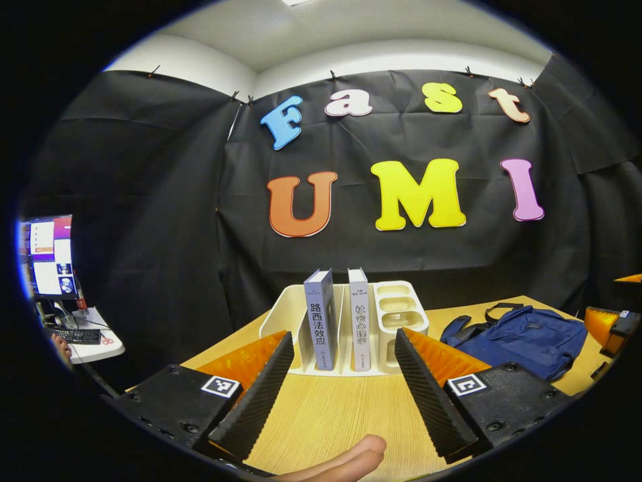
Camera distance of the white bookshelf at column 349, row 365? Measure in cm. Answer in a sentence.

The z-distance from the camera to the white bookshelf at column 349, row 365 is 38.4 centimeters.

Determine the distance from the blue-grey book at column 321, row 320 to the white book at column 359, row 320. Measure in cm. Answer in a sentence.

The estimated distance from the white book at column 359, row 320 to the blue-grey book at column 321, row 320 is 7.0 centimeters.

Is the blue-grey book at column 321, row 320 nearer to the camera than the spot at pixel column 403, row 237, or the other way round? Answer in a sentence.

In the depth comparison of the spot at pixel column 403, row 237 and the blue-grey book at column 321, row 320, the closer one is the blue-grey book at column 321, row 320.

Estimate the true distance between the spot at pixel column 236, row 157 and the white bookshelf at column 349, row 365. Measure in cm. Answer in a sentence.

Going straight from the spot at pixel column 236, row 157 to the white bookshelf at column 349, row 365 covers 105.4 centimeters.

